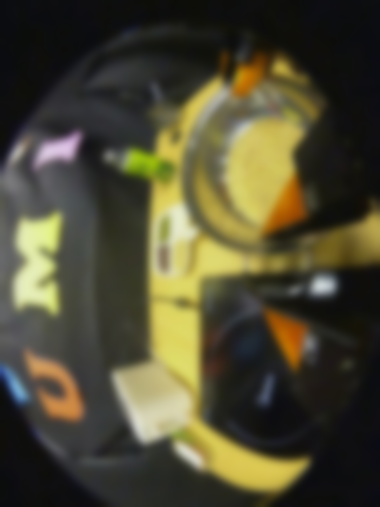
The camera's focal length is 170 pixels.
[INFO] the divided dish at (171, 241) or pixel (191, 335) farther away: The divided dish at (171, 241)
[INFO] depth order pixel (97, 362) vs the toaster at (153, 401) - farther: Pixel (97, 362)
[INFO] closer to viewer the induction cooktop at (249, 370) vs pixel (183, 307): The induction cooktop at (249, 370)
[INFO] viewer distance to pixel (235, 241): 15.3 centimeters
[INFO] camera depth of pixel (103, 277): 48.5 centimeters
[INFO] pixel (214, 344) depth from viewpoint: 20.4 centimeters
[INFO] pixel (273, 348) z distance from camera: 13.2 centimeters
